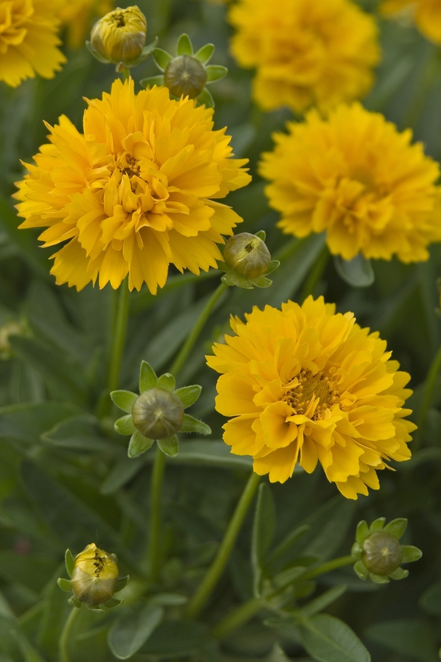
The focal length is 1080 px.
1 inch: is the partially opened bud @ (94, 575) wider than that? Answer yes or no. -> No.
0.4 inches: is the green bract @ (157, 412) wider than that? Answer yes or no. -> Yes.
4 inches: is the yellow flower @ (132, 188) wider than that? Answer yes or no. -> No.
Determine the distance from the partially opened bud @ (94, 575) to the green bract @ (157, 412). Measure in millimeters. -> Around 41 millimeters.
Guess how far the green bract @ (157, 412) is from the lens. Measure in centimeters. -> Around 25.7 centimeters.
